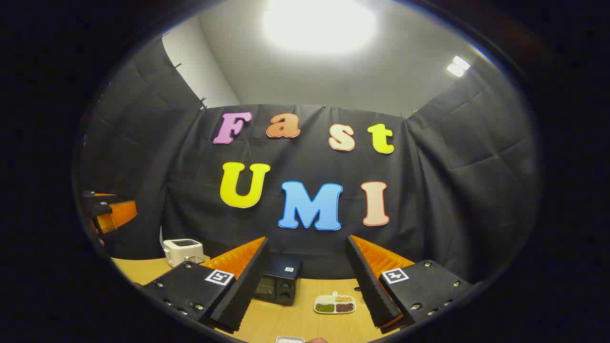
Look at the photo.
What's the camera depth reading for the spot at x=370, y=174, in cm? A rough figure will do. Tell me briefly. The spot at x=370, y=174 is at a depth of 87 centimeters.
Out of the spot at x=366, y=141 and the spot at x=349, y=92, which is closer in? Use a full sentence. Between the spot at x=366, y=141 and the spot at x=349, y=92, the lens is nearest to the spot at x=366, y=141.
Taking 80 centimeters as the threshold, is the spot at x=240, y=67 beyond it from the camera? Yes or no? Yes
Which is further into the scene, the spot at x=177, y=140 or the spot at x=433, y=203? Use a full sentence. Comparing the spot at x=177, y=140 with the spot at x=433, y=203, the object at greater depth is the spot at x=177, y=140.
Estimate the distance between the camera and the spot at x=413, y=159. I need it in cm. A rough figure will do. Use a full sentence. In camera coordinates, the spot at x=413, y=159 has a depth of 86 centimeters.
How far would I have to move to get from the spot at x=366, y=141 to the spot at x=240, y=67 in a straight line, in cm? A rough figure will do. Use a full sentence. In the real scene, the spot at x=366, y=141 and the spot at x=240, y=67 are separated by 230 centimeters, point to point.
